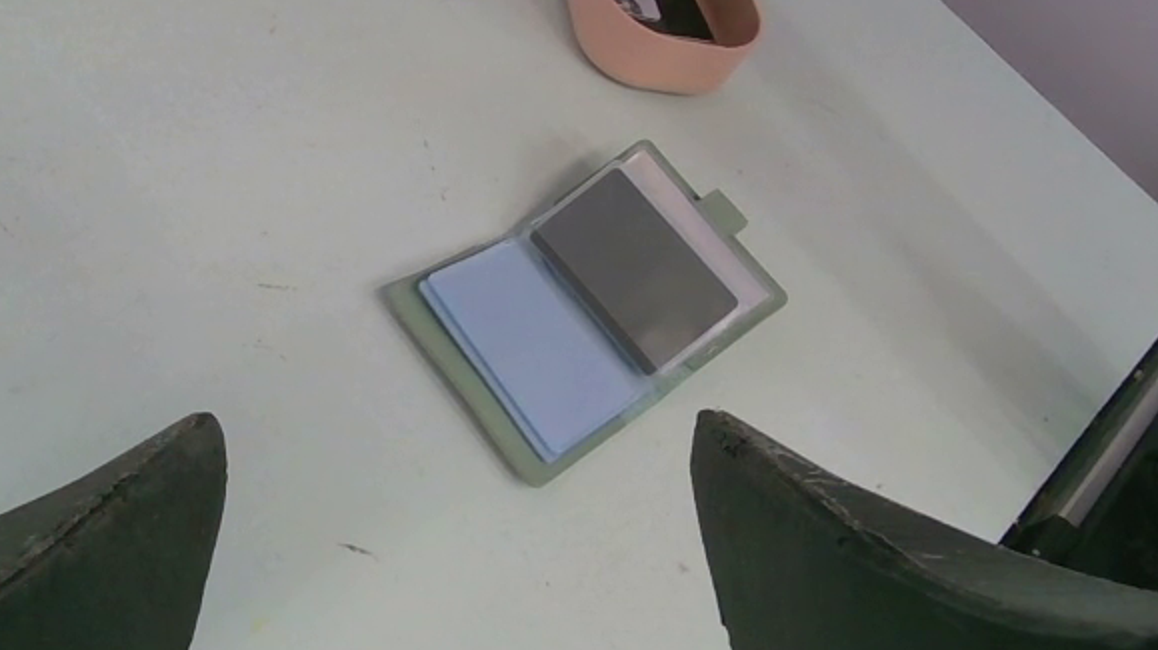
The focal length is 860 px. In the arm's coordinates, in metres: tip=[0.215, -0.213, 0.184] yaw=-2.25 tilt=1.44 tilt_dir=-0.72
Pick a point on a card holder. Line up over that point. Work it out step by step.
Card holder: pixel (539, 467)
Where the gripper would land: (312, 643)
Error right in the image ~ 0.083 m
Error up in the image ~ 0.072 m
Image right, in the arm's axes = (cos(yaw), sin(yaw)) = (cos(-2.25), sin(-2.25)) = (-0.628, -0.778)
Image up, in the arm's axes = (-sin(yaw), cos(yaw)) = (0.778, -0.628)
Move = error right * image right + error up * image up = 0.083 * (-0.628, -0.778) + 0.072 * (0.778, -0.628) = (0.004, -0.110) m
Target = tip + move = (0.215, -0.213) + (0.004, -0.110) = (0.219, -0.323) m
Distance to move = sqrt(0.004**2 + (-0.110)**2) = 0.110 m
Lined up already (within 0.02 m)? 0.110 >= 0.02, so no
